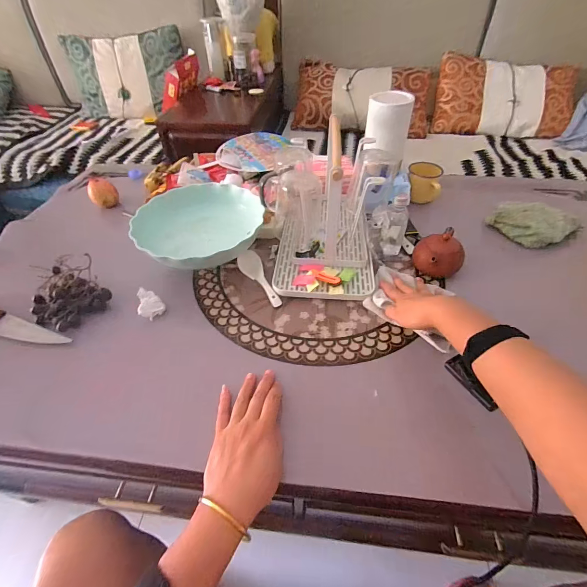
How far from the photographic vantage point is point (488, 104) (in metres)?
1.19

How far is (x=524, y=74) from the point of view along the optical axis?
118.4 centimetres

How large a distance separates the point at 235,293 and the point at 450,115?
1205 millimetres

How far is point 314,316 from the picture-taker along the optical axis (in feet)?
1.68

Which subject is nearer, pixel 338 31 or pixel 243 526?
pixel 243 526

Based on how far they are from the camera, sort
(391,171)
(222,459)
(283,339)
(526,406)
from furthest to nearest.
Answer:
(391,171), (283,339), (222,459), (526,406)

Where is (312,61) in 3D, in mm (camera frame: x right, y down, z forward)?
(84, -998, 1336)

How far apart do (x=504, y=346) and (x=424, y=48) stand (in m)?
1.50

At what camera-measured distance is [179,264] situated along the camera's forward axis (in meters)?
0.50

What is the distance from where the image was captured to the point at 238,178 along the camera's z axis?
0.71 meters

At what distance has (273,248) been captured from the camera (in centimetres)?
63.7

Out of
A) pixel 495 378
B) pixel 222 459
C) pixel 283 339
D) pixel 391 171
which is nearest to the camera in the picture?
pixel 495 378

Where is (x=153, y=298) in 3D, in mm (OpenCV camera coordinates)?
(-232, 8, 515)

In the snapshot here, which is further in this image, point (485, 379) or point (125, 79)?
point (125, 79)

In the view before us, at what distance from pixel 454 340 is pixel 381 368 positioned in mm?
215

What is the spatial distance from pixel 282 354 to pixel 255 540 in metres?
0.53

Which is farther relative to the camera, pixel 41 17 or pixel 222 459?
pixel 41 17

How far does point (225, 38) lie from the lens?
1.25 meters

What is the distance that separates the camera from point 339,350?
46.6 centimetres

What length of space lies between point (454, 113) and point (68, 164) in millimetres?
1503

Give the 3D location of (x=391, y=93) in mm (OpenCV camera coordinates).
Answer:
(195, -397, 617)

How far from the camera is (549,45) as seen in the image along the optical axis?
1.33 meters

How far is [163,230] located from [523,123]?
1.37 meters
